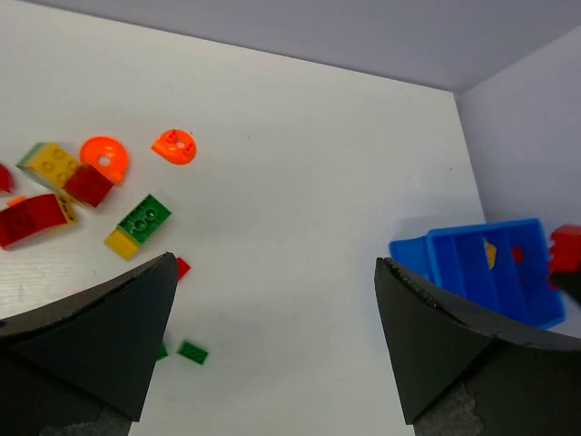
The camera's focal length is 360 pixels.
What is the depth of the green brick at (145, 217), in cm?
37.6
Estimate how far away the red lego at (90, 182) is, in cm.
36.0
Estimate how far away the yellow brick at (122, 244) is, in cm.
37.2
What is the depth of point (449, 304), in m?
0.093
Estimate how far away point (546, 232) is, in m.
0.693
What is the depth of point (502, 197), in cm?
75.9
